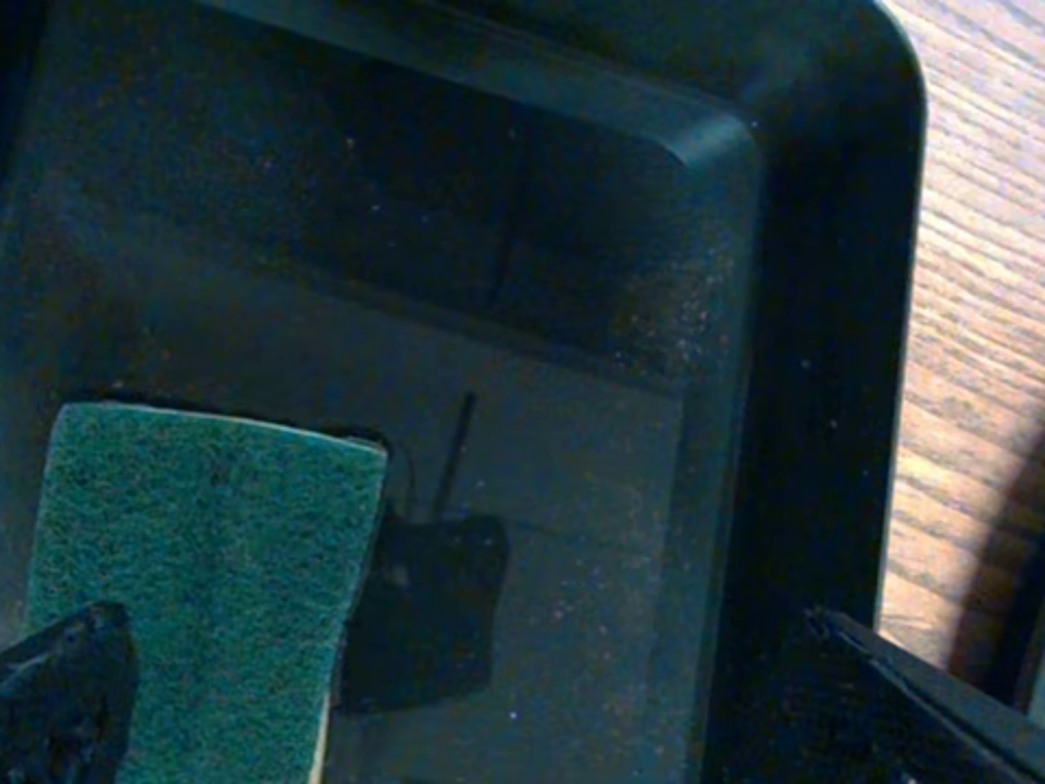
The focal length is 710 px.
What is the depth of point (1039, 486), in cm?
20.3
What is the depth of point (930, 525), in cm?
19.2
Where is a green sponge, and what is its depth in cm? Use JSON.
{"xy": [210, 510], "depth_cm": 12.1}
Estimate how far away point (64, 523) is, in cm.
11.7
